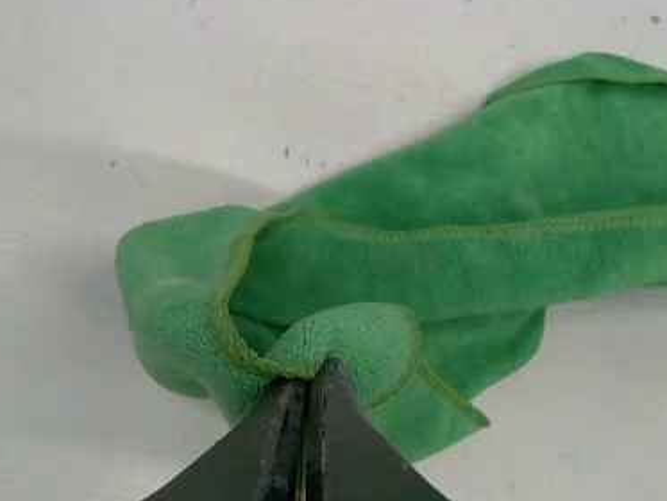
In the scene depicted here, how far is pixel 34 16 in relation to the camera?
297 millimetres

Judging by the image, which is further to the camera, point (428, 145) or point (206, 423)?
point (428, 145)

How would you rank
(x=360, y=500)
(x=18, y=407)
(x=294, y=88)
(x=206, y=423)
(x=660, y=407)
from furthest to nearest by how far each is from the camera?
(x=660, y=407)
(x=294, y=88)
(x=206, y=423)
(x=18, y=407)
(x=360, y=500)

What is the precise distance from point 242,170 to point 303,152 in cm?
3.1

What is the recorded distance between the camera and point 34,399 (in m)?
0.282

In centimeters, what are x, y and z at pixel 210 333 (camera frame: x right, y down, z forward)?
(-2.6, 1.8, 15.1)

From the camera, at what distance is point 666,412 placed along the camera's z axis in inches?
15.15

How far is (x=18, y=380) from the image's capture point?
281mm

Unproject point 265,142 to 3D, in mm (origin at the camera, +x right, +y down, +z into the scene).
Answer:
(-31, -50, 324)

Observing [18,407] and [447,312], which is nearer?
[18,407]

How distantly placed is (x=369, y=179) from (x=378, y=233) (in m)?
0.034

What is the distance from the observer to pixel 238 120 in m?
0.321

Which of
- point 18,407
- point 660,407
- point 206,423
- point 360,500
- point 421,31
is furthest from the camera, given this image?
point 660,407

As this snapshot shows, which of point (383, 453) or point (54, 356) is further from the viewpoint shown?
point (54, 356)

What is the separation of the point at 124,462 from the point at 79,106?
151mm

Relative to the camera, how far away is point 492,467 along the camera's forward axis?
0.346 m

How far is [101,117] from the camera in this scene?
30.2 centimetres

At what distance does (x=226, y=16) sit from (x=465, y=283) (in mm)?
164

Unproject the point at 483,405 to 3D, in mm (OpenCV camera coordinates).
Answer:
(76, 78, 348)

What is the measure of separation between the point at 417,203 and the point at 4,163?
0.592 ft

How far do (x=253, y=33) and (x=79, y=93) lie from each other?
0.084 meters

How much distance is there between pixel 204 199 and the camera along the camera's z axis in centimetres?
31.2

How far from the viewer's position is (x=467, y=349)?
33.1 cm
